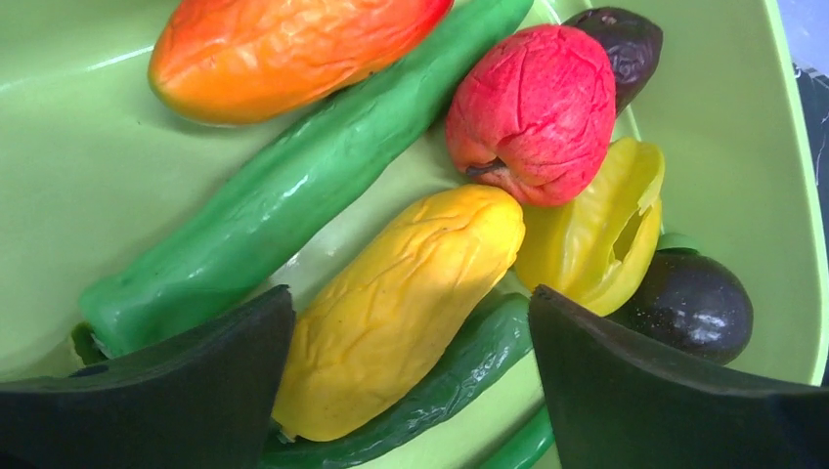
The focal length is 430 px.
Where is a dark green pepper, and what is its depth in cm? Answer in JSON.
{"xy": [318, 166], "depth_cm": 14.5}
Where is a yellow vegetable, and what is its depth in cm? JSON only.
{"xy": [378, 324], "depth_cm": 13.5}
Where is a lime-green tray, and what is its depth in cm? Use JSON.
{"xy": [113, 168], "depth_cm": 14.3}
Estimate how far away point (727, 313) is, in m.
0.190
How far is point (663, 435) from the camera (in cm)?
6.8
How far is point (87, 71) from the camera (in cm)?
13.8
